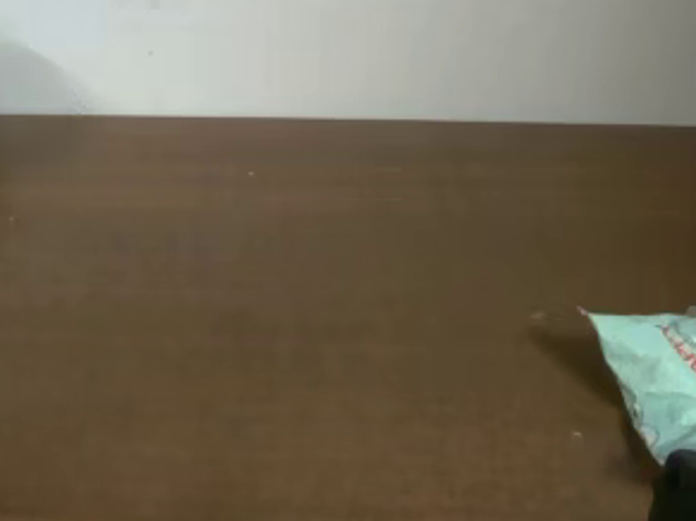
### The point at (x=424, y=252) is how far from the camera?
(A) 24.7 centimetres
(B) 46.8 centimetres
B

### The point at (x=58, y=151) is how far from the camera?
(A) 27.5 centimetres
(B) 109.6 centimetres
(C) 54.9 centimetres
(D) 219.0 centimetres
C

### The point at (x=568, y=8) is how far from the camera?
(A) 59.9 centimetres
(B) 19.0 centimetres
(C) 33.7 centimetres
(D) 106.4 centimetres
A

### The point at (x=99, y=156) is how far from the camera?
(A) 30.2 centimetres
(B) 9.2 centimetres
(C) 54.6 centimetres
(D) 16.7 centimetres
C

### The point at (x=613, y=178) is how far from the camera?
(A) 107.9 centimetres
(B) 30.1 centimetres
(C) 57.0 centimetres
C

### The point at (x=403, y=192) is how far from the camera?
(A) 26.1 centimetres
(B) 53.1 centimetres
B

